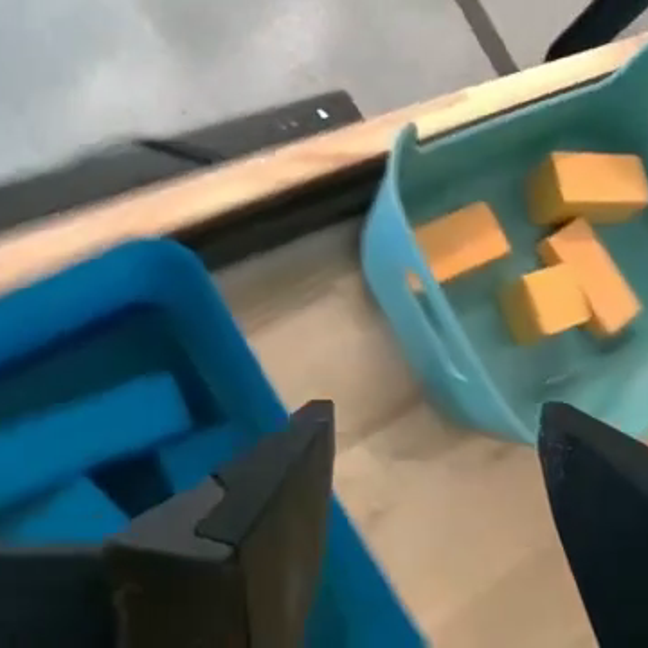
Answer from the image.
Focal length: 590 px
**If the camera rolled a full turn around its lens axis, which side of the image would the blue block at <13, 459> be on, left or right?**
left

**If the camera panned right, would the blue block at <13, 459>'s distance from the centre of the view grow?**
yes

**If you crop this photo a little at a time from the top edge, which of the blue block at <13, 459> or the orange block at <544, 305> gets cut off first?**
the orange block

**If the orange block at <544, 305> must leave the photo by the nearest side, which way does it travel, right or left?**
right

